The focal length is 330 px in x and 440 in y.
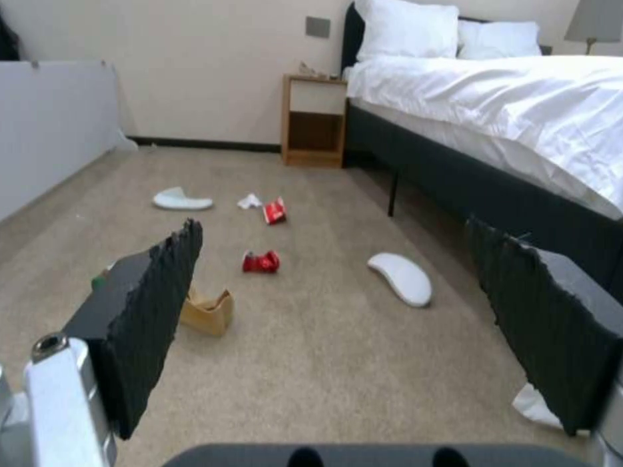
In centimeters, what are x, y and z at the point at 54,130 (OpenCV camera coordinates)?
(-117.4, -35.5, 145.9)

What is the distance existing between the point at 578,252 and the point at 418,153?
71.4 cm

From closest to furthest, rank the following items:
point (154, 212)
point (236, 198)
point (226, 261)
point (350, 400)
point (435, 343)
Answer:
point (350, 400), point (435, 343), point (226, 261), point (154, 212), point (236, 198)

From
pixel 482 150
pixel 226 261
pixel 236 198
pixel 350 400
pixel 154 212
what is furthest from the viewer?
pixel 236 198

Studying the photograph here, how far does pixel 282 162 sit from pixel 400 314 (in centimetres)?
147.5

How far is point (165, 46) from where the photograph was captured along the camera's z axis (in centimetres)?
214.6

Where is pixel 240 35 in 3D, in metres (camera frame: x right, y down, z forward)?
(-0.489, -1.026, 2.225)

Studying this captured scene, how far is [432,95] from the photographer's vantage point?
47.44 inches

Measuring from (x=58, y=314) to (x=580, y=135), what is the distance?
1270mm

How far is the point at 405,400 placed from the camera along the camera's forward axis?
0.713 m

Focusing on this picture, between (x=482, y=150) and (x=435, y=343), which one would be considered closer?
(x=435, y=343)

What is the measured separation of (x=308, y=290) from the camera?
1023mm

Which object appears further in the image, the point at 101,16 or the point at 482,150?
the point at 101,16

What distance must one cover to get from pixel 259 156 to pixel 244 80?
421mm

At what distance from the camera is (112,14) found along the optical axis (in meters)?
2.041

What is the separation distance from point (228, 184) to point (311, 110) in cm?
70.6

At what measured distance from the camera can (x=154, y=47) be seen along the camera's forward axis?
2135 millimetres

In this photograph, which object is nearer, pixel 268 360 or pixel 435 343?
pixel 268 360

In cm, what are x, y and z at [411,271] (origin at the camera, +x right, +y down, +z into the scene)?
(32.8, 9.4, 106.7)

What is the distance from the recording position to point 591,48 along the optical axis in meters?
2.610

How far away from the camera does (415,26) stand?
2.194 meters

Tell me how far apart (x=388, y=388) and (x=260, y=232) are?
75.1cm

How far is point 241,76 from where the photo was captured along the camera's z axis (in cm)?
229.2
